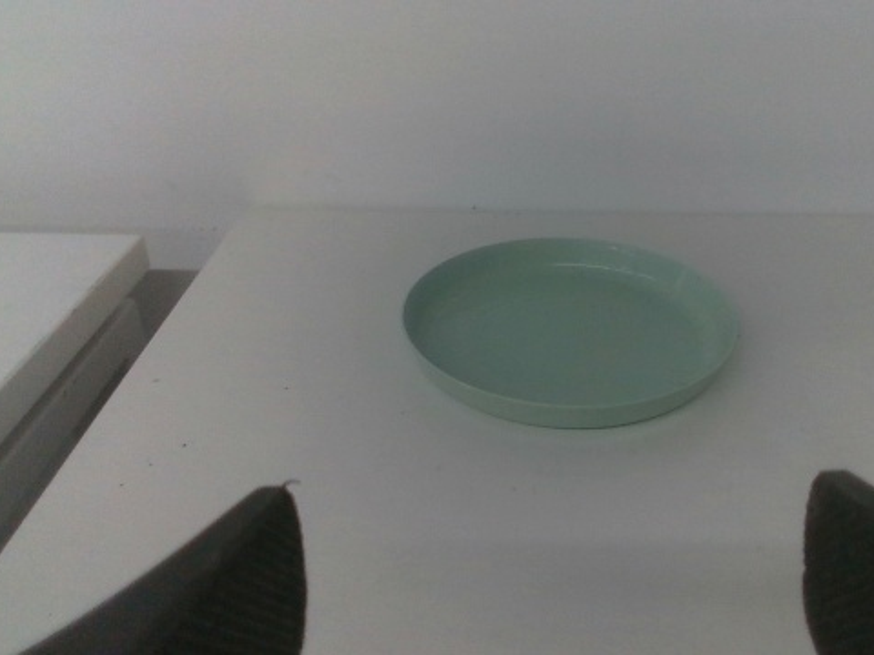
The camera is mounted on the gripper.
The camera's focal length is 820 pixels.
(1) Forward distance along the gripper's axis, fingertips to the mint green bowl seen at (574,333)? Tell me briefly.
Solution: 34.4 cm from the fingertips.
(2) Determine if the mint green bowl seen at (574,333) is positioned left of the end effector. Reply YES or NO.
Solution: NO
